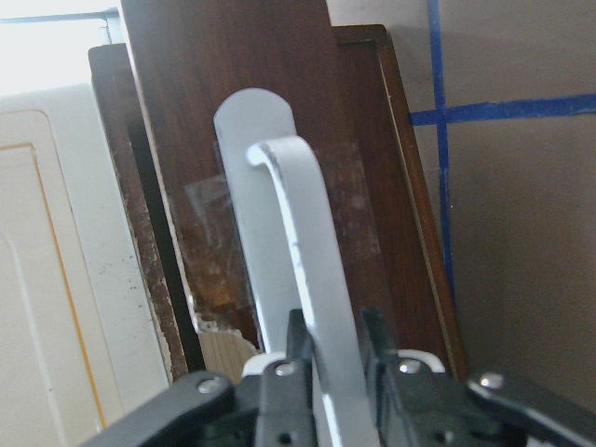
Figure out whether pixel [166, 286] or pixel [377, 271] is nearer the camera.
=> Pixel [377, 271]
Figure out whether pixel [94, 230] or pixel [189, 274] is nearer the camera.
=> Pixel [189, 274]
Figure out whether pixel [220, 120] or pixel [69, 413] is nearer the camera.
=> Pixel [220, 120]
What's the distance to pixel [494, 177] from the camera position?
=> 0.268 meters
